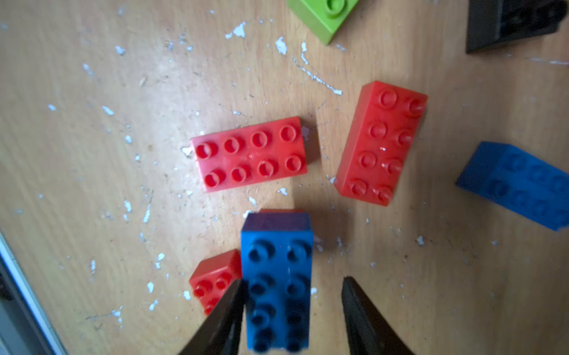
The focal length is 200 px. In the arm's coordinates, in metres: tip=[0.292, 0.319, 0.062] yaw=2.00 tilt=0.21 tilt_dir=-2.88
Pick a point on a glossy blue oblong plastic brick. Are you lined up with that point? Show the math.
Glossy blue oblong plastic brick: pixel (277, 254)
Where the gripper would land: (289, 289)
Offset right in the image ≈ -0.006 m
Offset up in the image ≈ 0.020 m
Image right, in the arm's axes = (cos(yaw), sin(yaw)) = (cos(2.00), sin(2.00)) = (-0.416, 0.909)
Image up, in the arm's axes = (-sin(yaw), cos(yaw)) = (-0.909, -0.416)
Move = offset right × image right + offset up × image up = -0.006 × (-0.416, 0.909) + 0.020 × (-0.909, -0.416) = (-0.016, -0.014) m
Target = tip + move = (0.292, 0.319) + (-0.016, -0.014) = (0.276, 0.305) m
Distance to move = √((-0.016)² + (-0.014)²) = 0.021 m
Lined up (within 0.02 m)? 0.021 ≥ 0.02, so no
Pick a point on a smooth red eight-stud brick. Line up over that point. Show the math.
Smooth red eight-stud brick: pixel (250, 153)
Where the gripper would land: (289, 289)
Offset right in the image ≈ -0.022 m
Offset up in the image ≈ 0.055 m
Image right, in the arm's axes = (cos(yaw), sin(yaw)) = (cos(2.00), sin(2.00)) = (-0.416, 0.909)
Image up, in the arm's axes = (-sin(yaw), cos(yaw)) = (-0.909, -0.416)
Move = offset right × image right + offset up × image up = -0.022 × (-0.416, 0.909) + 0.055 × (-0.909, -0.416) = (-0.041, -0.043) m
Target = tip + move = (0.292, 0.319) + (-0.041, -0.043) = (0.251, 0.276) m
Distance to move = √((-0.041)² + (-0.043)²) = 0.059 m
Lined up already (within 0.02 m)? 0.059 ≥ 0.02, so no
